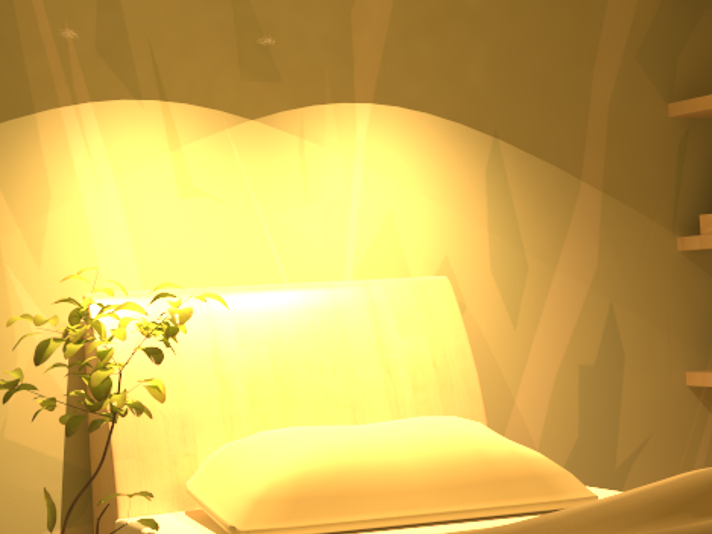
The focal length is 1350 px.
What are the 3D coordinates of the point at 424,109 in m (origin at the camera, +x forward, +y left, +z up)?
(3.69, -0.18, 0.43)

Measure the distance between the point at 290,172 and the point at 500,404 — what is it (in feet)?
2.92

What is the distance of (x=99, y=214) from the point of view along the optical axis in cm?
321

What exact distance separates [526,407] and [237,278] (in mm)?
951

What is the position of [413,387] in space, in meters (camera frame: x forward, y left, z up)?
(3.43, -0.14, -0.30)

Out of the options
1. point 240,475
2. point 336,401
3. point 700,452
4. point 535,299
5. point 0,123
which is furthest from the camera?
point 700,452

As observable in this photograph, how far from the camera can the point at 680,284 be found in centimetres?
412

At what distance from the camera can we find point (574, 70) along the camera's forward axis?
3958 millimetres

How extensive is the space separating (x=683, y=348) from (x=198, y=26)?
177 centimetres

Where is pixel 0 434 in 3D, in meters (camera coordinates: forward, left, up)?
(3.06, 0.82, -0.39)

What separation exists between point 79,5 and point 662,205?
6.11 ft

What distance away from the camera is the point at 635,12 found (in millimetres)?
4081

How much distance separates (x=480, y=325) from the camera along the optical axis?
12.3ft

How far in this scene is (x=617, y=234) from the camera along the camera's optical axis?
4.01m

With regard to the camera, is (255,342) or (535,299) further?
(535,299)

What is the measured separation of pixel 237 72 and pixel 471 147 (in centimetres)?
73

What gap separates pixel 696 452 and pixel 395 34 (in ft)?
5.09

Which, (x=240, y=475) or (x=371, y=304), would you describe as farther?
(x=371, y=304)

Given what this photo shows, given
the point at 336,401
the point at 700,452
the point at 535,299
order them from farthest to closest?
the point at 700,452
the point at 535,299
the point at 336,401

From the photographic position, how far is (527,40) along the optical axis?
388 cm

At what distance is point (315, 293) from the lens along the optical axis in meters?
3.41

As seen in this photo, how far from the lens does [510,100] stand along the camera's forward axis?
3.84 metres
